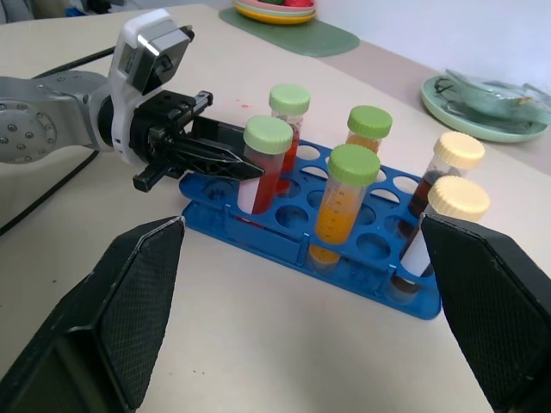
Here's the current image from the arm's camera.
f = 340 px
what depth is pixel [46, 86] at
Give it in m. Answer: 0.258 meters
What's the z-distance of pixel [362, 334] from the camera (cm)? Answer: 26.0 centimeters
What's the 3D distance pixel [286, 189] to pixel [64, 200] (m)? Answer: 0.209 meters
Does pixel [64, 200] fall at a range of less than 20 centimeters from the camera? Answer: no
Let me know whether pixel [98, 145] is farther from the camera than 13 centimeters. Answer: yes
